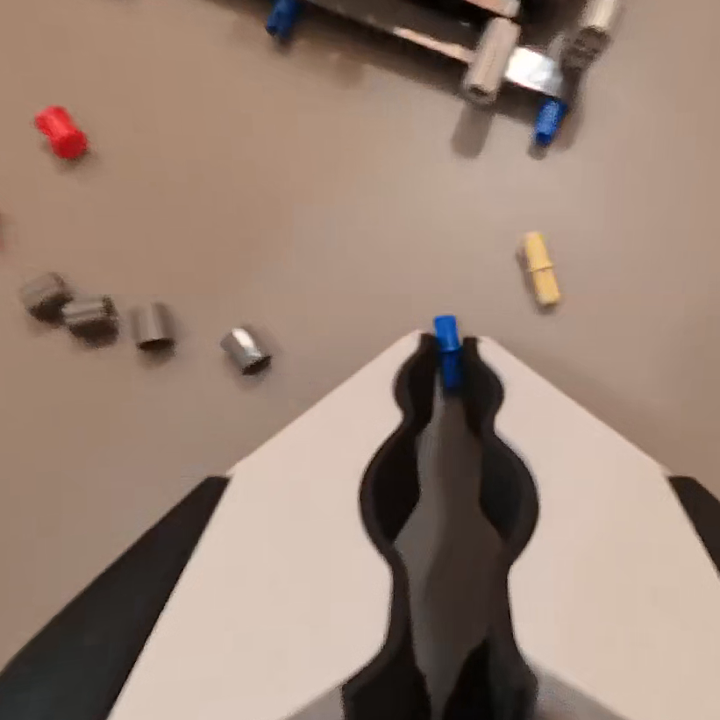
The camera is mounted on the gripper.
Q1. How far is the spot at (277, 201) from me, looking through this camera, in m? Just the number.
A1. 0.164

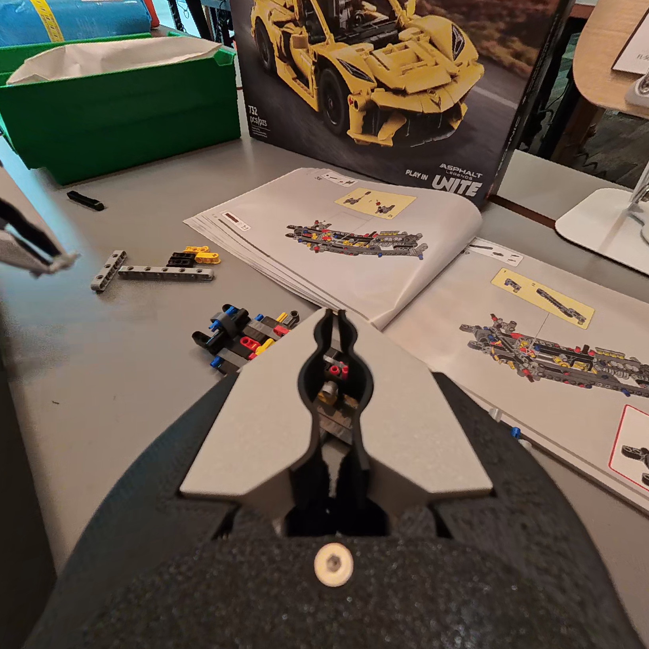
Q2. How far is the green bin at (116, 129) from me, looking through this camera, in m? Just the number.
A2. 0.435

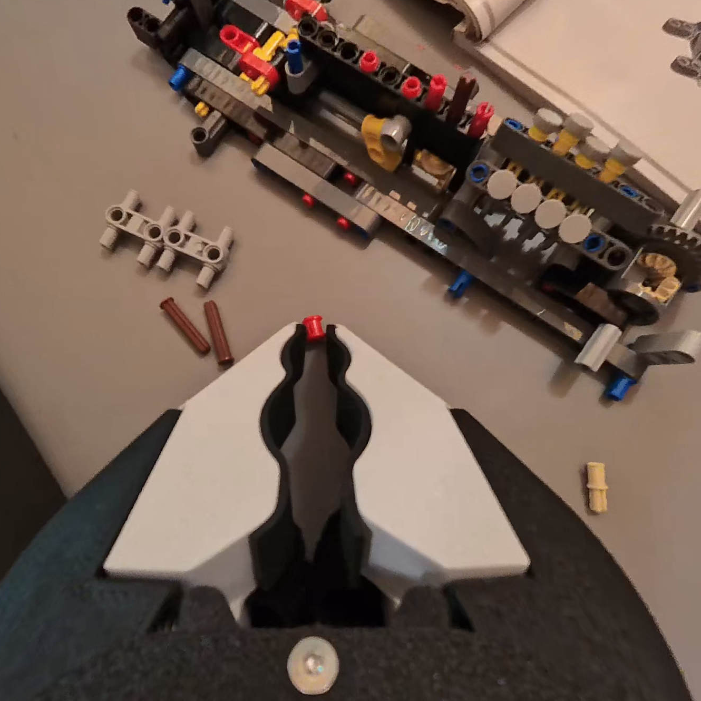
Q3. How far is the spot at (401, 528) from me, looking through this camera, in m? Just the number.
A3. 0.069

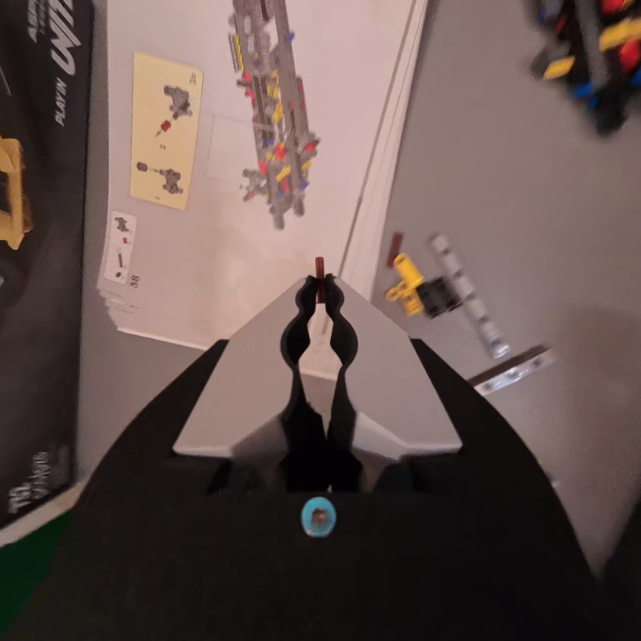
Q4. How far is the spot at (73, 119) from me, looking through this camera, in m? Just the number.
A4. 0.212

